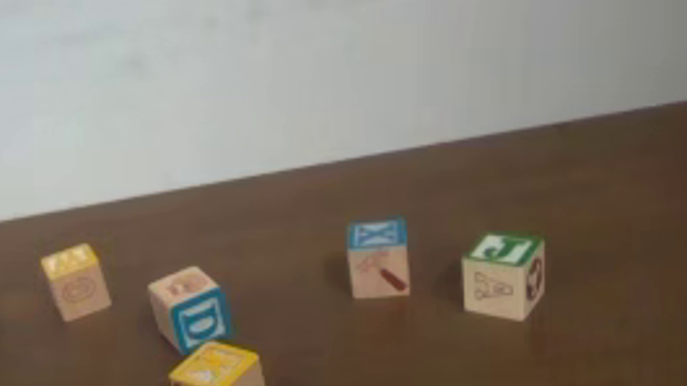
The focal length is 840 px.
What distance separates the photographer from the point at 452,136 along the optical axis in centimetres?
63.7

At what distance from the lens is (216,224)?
567mm

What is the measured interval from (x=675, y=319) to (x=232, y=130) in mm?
324

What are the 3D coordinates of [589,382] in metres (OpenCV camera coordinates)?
(0.103, 0.082, 0.378)

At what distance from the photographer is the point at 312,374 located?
0.403m

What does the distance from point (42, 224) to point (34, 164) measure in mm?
45

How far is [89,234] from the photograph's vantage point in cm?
58.0

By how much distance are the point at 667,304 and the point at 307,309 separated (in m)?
0.174

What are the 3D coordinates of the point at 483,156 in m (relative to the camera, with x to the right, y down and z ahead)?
(0.091, -0.023, 0.605)

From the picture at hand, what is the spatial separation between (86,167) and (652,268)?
382mm

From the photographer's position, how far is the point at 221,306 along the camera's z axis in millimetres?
431

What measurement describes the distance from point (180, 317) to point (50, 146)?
0.799 feet

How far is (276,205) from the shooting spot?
57.9 centimetres

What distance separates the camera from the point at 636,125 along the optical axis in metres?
0.618

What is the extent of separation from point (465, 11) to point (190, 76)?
0.190 meters

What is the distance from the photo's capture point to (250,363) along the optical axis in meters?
0.363

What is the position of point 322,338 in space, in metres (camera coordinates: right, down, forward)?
(-0.012, 0.074, 0.429)

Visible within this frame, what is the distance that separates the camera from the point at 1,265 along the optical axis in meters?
0.551
